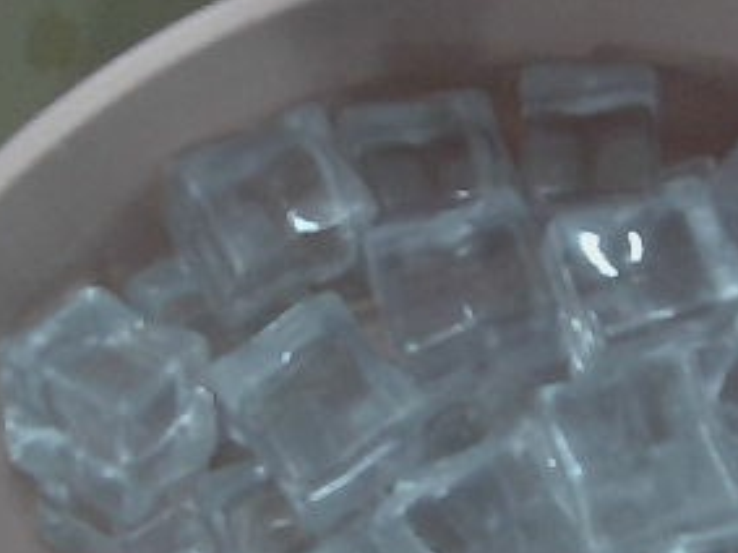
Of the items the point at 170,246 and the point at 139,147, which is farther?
the point at 170,246

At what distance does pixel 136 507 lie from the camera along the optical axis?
178mm

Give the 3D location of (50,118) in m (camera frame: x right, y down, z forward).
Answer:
(-0.035, -0.017, 0.133)

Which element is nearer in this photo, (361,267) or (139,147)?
(139,147)

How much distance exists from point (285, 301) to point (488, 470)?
0.038 metres

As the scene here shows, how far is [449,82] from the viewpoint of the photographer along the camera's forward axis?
6.78 inches

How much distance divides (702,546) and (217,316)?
7.8 centimetres

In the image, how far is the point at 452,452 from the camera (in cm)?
17.3

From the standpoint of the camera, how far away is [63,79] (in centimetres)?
23.0

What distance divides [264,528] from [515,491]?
3.7cm

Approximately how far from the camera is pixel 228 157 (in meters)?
0.169

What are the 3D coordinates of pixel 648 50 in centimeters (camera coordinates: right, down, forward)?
(3.8, -3.1, 16.2)

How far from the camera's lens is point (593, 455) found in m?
0.171

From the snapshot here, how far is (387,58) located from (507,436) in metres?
0.056

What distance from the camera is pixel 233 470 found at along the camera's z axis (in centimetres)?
17.7

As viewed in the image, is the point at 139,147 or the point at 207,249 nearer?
the point at 139,147

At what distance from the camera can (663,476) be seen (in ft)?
0.561

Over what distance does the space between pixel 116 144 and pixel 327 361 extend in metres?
0.047

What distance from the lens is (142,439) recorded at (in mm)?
175

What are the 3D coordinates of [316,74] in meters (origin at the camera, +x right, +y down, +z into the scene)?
(-0.007, -0.027, 0.161)
